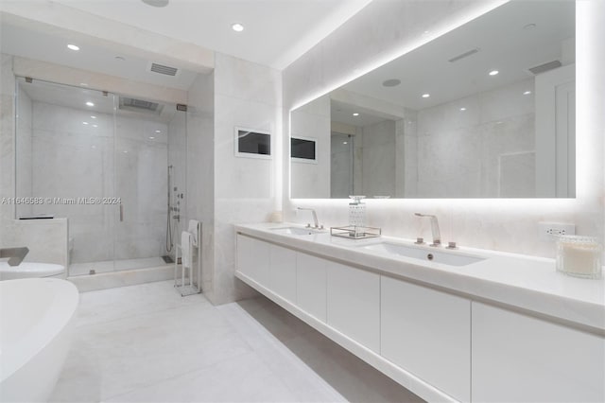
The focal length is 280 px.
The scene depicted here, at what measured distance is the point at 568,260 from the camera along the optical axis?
39.2 inches

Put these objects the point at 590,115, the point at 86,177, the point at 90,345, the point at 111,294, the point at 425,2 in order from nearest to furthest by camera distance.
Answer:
the point at 590,115 < the point at 425,2 < the point at 90,345 < the point at 111,294 < the point at 86,177

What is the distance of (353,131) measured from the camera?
2.39m

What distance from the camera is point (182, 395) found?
5.22 ft

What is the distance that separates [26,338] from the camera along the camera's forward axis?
47.2 inches

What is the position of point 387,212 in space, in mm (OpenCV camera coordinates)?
(627, 81, 2072)

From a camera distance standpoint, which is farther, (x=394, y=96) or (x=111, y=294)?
(x=111, y=294)

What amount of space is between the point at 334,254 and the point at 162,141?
391 centimetres

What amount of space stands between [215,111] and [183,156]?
139 cm

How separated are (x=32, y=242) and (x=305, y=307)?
321 cm

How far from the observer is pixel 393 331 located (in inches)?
50.0

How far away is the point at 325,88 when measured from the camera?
264cm

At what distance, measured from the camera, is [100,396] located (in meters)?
1.58

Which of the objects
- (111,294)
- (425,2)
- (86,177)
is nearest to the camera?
(425,2)

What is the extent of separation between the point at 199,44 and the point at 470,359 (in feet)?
10.5

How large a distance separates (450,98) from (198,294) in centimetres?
311

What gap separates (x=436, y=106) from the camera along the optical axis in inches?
69.1

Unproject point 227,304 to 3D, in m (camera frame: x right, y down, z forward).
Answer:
(-0.79, 1.08, 2.96)

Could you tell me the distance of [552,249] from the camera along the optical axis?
4.16ft

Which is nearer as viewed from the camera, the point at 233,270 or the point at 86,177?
the point at 233,270

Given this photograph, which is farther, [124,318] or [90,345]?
[124,318]

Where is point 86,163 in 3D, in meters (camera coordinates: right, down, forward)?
(-2.97, -0.53, 3.84)

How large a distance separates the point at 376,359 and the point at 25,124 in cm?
443
